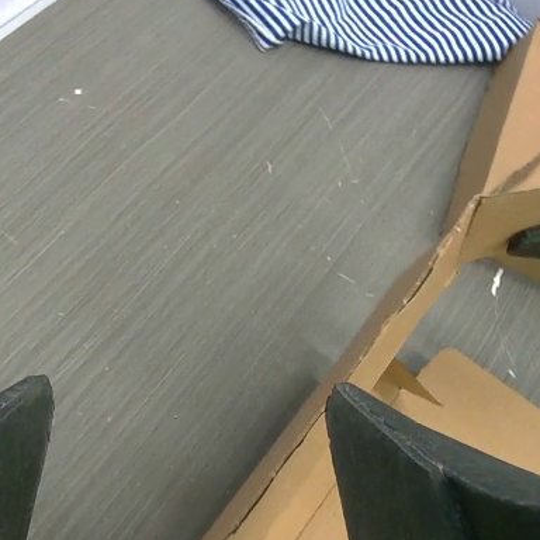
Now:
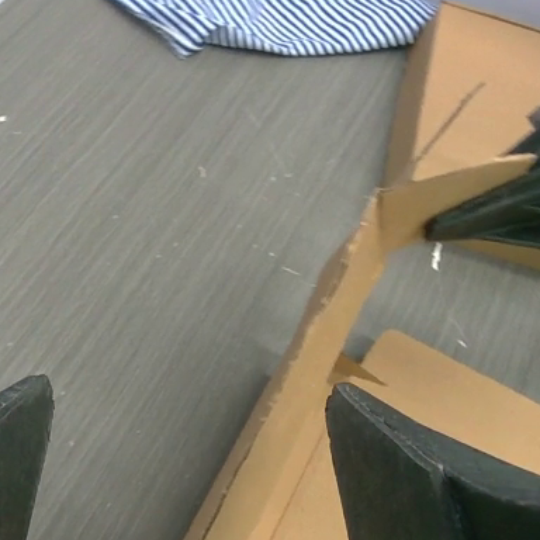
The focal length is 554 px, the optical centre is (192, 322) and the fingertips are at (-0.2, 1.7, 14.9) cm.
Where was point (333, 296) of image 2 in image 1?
[412, 298]
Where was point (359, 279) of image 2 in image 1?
[432, 286]
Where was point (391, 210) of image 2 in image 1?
[484, 218]
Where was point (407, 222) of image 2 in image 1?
[494, 233]
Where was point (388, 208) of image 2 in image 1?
[482, 216]
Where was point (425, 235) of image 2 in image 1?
[508, 249]
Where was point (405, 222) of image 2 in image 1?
[493, 233]
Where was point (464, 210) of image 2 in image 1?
out of view
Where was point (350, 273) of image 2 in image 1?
[431, 278]
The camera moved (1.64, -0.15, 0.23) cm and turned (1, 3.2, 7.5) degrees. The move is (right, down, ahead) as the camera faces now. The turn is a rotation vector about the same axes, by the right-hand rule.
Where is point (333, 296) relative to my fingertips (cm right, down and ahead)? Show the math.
In image 1: (412, 298)
Lens distortion: small
Without the rotation = (412, 298) rotated by (-1, -3.2, -7.5) degrees = (373, 282)
Parallax in x = 373 - 333 = 40 px
Pixels from centre = 373 - 192 = 181 px
Depth = (focal length × move right - pixels from centre × move ahead) / parallax = (554 × 1.64 - 181 × 0.23) / 40 = (908.56 - 41.63) / 40 = 866.93 / 40 = 21.7 cm
Right of the camera = (x - centre x) × depth / focal length = (333 - 192) × 21.7 / 554 = 5.5 cm
Down from the camera = (y - centre y) × depth / focal length = (296 - 322) × 21.7 / 554 = -1.0 cm
Offset = (right, down, depth) - fingertips = (5.5, -1.0, 21.7) - (-0.2, 1.7, 14.9) = (5.7, -2.7, 6.8) cm
Between the fingers? no
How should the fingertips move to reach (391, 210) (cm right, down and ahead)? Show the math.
In image 1: (484, 218)
Lens distortion: small
Without the rotation = (484, 218) rotated by (-1, -3.2, -7.5) degrees = (430, 196)
Parallax in x = 430 - 391 = 39 px
Pixels from centre = 430 - 192 = 238 px
Depth = (focal length × move right - pixels from centre × move ahead) / parallax = (554 × 1.64 - 238 × 0.23) / 39 = (908.56 - 54.74) / 39 = 853.82 / 39 = 21.9 cm
Right of the camera = (x - centre x) × depth / focal length = (391 - 192) × 21.9 / 554 = 7.9 cm
Down from the camera = (y - centre y) × depth / focal length = (210 - 322) × 21.9 / 554 = -4.4 cm
Offset = (right, down, depth) - fingertips = (7.9, -4.4, 21.9) - (-0.2, 1.7, 14.9) = (8.1, -6.1, 7.0) cm
Between the fingers? no
